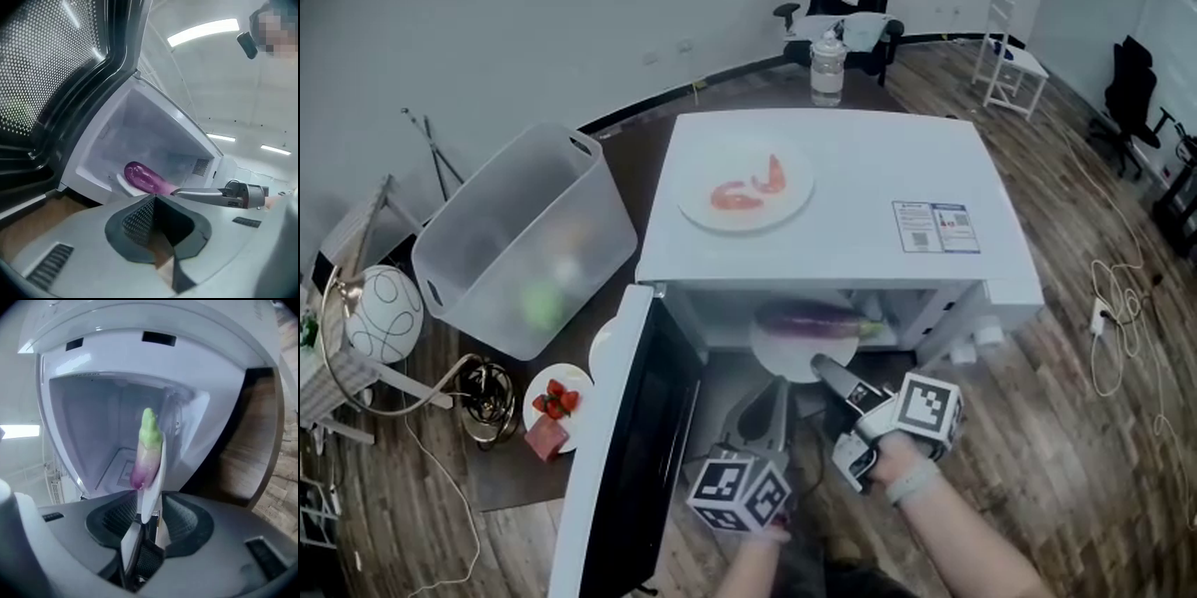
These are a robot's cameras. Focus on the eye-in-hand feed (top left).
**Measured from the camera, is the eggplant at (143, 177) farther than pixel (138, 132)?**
Nope.

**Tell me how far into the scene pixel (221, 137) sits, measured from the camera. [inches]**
Approximately 97.4 in.

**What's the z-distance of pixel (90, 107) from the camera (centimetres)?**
Approximately 9.8 cm.

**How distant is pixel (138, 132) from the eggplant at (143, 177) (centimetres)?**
Approximately 26.5 cm.

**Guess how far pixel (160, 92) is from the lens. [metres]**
Approximately 0.159 m.

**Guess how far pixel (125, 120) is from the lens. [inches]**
Approximately 12.6 in.

